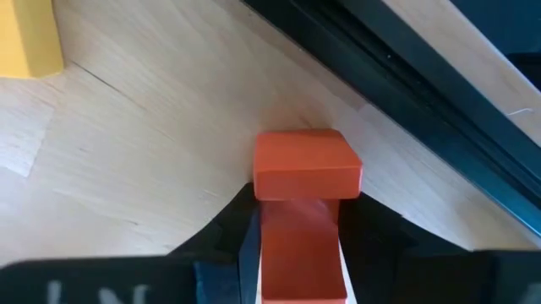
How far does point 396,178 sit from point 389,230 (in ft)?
0.16

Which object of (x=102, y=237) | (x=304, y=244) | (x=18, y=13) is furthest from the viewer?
(x=102, y=237)

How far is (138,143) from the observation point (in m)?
0.10

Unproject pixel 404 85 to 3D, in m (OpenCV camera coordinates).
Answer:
(0.045, -0.022, 0.092)

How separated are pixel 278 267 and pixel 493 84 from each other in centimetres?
9.6

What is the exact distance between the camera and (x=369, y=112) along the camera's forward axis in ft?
0.31

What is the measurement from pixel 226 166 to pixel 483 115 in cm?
9.4

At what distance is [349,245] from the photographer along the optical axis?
0.09 m

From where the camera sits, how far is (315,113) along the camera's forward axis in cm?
9.5

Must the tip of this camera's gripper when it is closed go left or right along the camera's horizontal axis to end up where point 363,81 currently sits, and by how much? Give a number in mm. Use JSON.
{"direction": "right", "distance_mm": 20}

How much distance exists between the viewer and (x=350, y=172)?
0.08m

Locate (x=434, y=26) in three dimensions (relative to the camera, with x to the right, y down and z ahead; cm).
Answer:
(5.1, -3.9, 8.5)

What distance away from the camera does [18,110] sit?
0.09 meters

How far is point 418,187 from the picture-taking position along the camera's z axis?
111 mm

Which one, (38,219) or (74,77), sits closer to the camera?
(74,77)

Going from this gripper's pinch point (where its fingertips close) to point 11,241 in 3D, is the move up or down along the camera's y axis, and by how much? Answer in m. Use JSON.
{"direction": "down", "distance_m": 0.019}

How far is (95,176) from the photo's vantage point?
10.1cm

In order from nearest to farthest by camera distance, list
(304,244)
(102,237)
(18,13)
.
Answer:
(18,13) < (304,244) < (102,237)

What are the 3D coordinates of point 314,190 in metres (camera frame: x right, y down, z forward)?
(0.012, 0.011, 0.078)

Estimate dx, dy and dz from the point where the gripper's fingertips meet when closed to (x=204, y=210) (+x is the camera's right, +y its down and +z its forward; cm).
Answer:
(-3.8, 0.5, 0.0)

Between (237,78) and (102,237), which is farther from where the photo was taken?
(102,237)

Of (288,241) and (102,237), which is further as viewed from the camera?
(102,237)

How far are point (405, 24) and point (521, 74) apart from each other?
47mm

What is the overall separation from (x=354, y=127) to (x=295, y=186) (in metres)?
0.04

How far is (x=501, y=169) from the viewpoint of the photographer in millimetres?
107

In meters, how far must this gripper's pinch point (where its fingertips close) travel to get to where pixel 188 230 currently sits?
0.05
